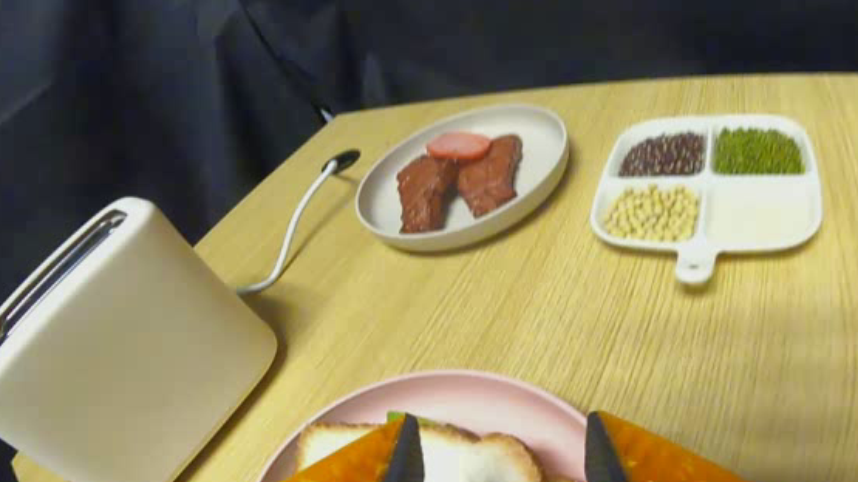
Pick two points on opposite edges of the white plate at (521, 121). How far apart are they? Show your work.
True size ≈ 20.7 cm
Opposite edges: (360, 220), (567, 138)
Apparent size = √((567 − 360)² + (220 − 138)²) = 223 px
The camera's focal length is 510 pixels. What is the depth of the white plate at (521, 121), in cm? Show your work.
Distance = focal length × true size / apparent size = 510 × 20.7 / 223 = 47.3 cm
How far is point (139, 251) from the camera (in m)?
0.24
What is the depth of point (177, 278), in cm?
26.4
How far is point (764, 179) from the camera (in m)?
0.31
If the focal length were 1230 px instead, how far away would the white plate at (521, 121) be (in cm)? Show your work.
Distance = focal length × true size / apparent size = 1230 × 20.7 / 223 = 114.2 cm
